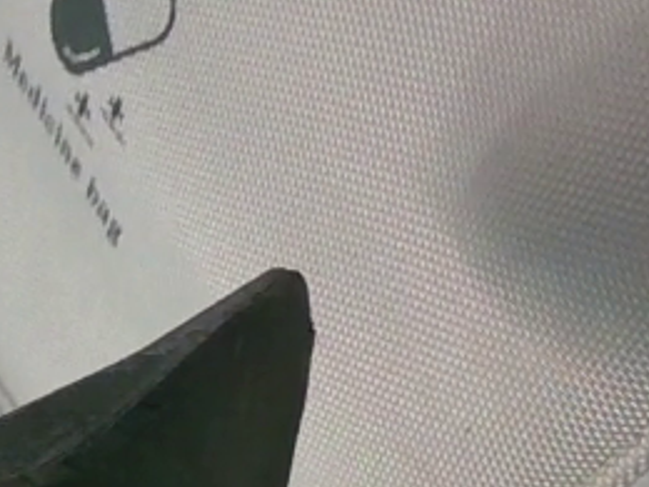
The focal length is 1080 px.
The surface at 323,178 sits 19.0 cm from the camera.
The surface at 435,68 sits 16.8 cm from the camera.
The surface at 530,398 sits 16.9 cm from the camera.
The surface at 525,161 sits 16.0 cm from the camera.
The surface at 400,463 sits 19.1 cm from the camera.
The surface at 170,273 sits 22.3 cm from the camera.
